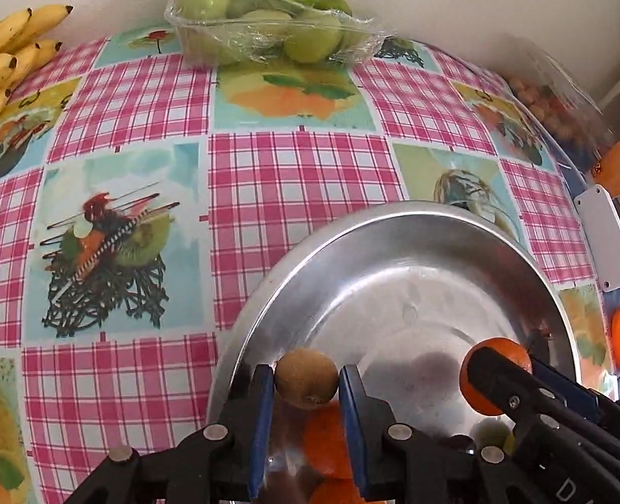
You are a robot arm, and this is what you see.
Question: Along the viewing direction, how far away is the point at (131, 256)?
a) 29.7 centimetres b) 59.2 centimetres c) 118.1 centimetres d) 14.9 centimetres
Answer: d

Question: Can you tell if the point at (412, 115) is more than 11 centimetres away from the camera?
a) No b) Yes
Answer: b

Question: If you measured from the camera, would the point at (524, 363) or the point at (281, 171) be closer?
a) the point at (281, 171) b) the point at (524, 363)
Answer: b

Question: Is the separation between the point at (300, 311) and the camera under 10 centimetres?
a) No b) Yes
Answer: a

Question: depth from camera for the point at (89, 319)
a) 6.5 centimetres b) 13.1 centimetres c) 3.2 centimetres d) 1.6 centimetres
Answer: b

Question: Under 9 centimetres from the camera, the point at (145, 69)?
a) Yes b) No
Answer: b

